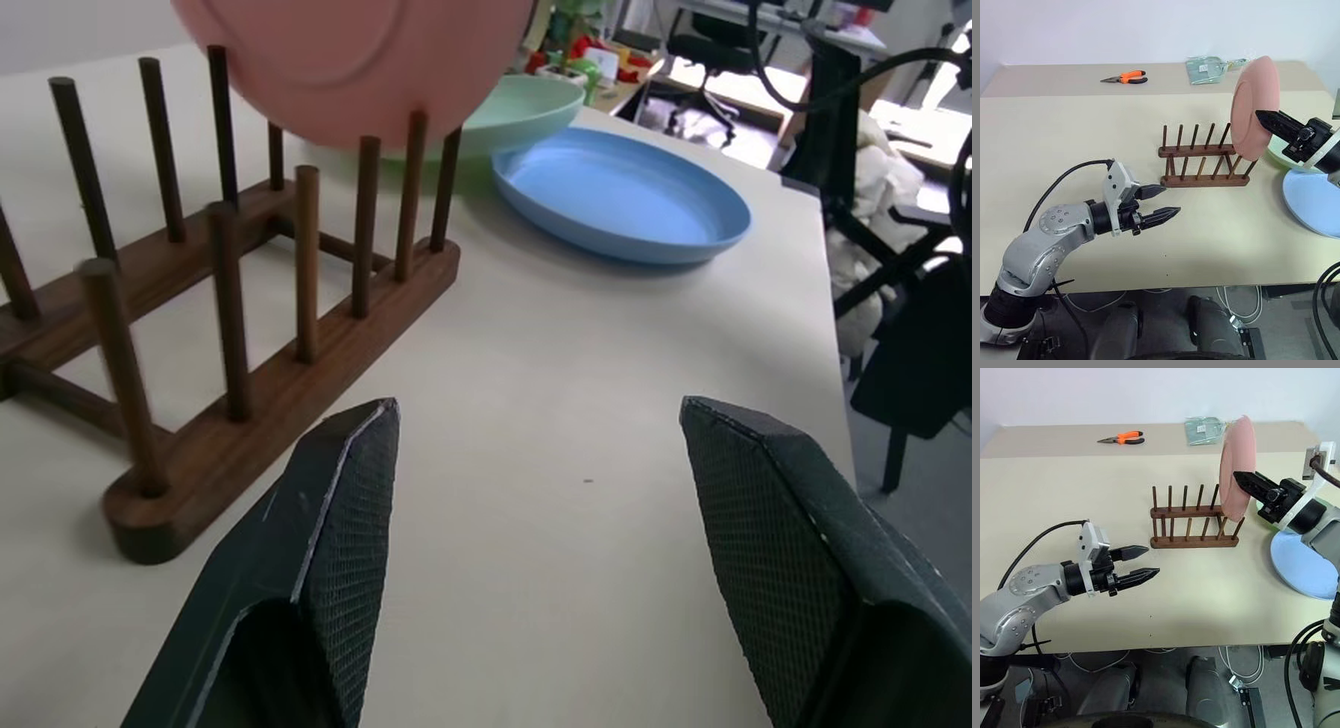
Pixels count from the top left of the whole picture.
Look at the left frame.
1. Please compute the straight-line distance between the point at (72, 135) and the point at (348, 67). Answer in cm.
10.7 cm
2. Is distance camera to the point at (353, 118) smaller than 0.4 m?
yes
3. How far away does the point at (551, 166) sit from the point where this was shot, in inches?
18.8 in
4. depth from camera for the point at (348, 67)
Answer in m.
0.240 m
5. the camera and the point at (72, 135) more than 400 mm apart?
no
